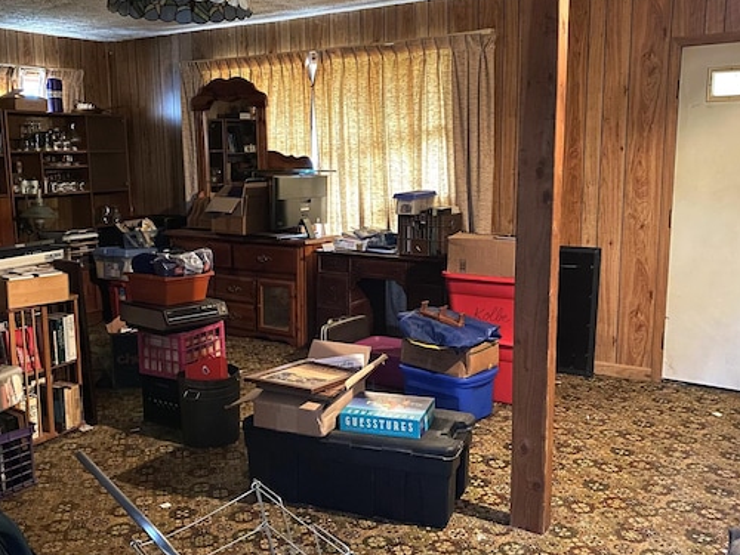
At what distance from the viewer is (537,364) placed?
2694 mm

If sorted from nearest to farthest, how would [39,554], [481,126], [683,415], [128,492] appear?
[39,554] → [128,492] → [683,415] → [481,126]

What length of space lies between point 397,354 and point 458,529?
155 centimetres

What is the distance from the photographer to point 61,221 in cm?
644

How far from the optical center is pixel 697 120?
167 inches

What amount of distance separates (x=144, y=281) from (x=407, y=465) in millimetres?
1757

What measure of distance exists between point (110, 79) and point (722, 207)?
5.24m

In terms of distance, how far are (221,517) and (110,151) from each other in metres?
4.53

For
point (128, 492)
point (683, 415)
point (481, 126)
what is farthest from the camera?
point (481, 126)

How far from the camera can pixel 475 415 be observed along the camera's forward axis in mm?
3886

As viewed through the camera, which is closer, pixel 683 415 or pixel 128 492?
pixel 128 492

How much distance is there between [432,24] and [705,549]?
368 centimetres

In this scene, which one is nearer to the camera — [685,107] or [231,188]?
[685,107]

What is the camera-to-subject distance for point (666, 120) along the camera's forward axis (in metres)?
4.33

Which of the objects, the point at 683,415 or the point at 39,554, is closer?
the point at 39,554

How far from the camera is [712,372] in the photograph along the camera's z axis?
441cm

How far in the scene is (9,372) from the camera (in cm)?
313

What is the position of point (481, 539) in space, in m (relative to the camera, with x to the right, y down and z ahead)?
(0.40, 0.95, 2.74)

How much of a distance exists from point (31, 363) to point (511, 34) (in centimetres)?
342

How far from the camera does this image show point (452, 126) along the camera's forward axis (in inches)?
199

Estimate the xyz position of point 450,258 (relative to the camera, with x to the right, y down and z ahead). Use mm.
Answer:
(470, -113, 4403)

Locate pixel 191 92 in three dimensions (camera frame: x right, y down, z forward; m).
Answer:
(-1.51, -1.56, 6.29)

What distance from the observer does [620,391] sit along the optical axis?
173 inches
